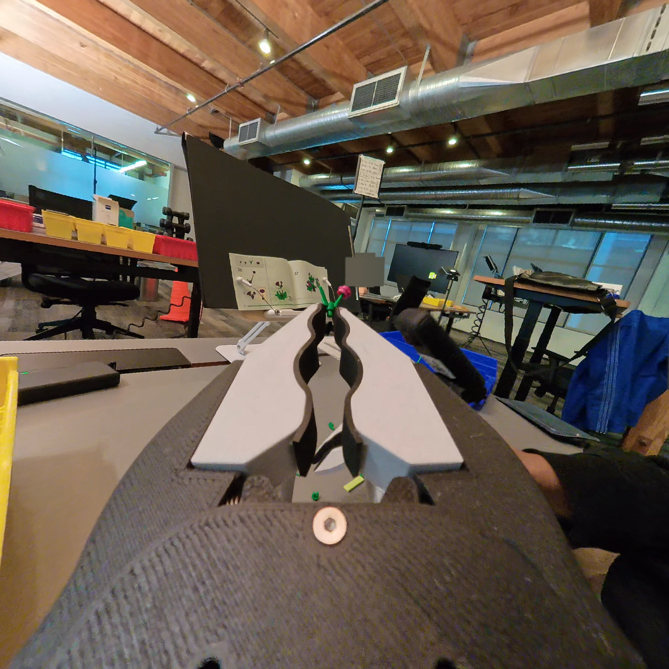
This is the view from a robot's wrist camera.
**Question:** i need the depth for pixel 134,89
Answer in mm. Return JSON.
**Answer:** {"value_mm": 4855}

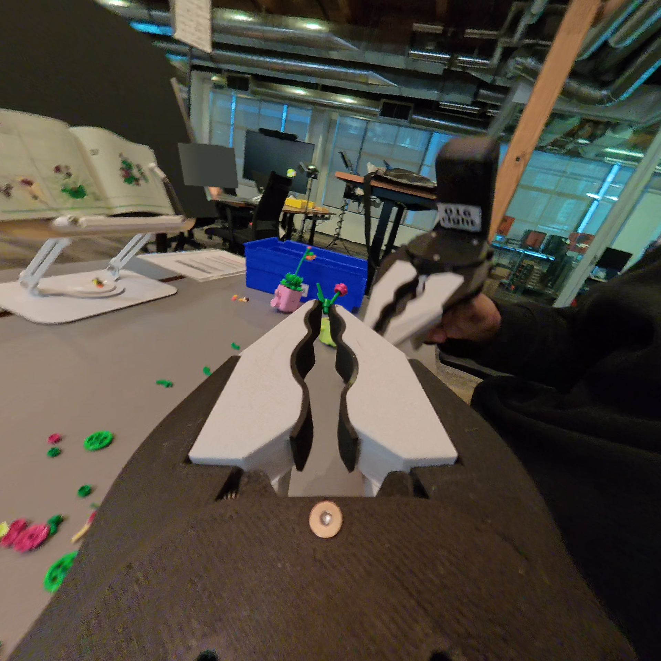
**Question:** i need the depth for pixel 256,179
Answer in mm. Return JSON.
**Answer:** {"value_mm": 3421}

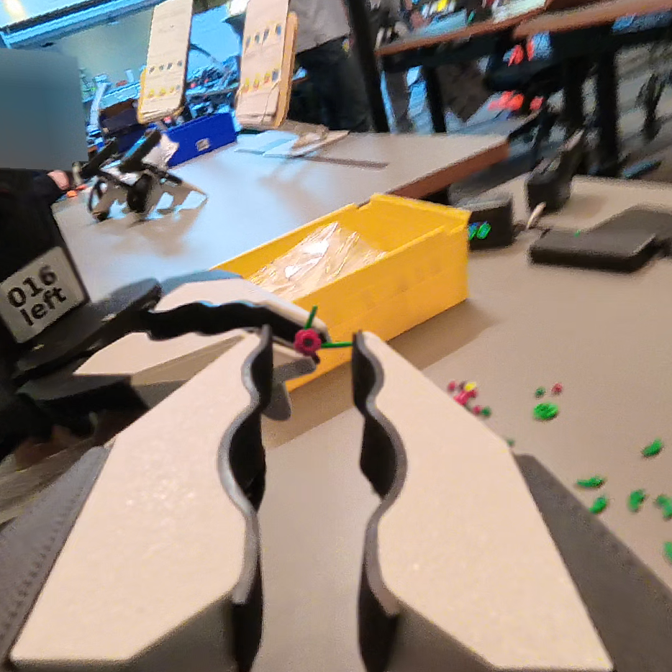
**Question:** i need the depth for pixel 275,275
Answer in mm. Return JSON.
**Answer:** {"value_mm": 728}

